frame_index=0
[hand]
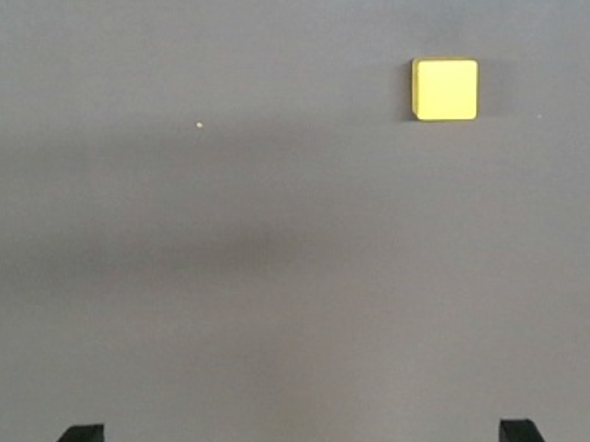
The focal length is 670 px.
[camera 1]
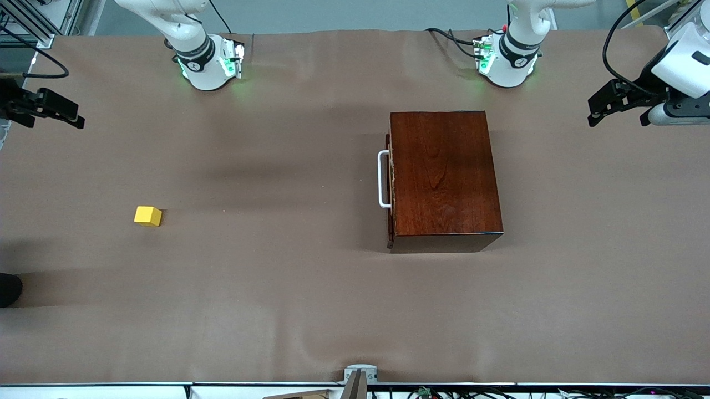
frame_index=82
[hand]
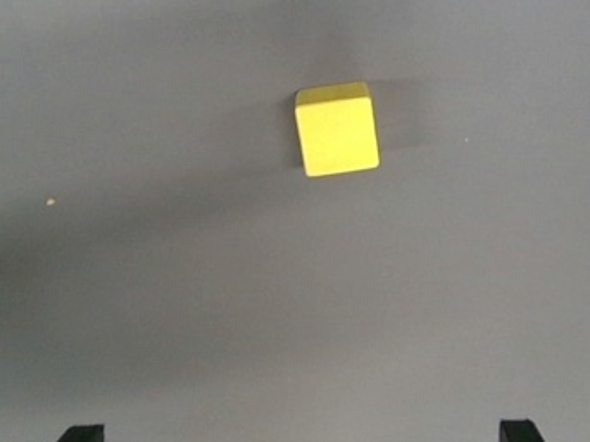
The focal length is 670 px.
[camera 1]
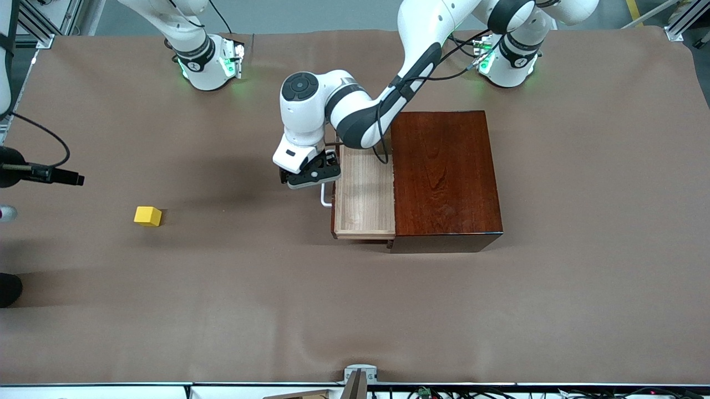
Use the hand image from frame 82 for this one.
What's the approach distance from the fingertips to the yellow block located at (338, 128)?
approx. 11.2 inches
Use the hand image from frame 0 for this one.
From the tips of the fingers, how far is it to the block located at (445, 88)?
approx. 17.1 inches
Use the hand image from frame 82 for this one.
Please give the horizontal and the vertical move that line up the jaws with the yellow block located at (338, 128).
right 0.3 inches; up 2.7 inches
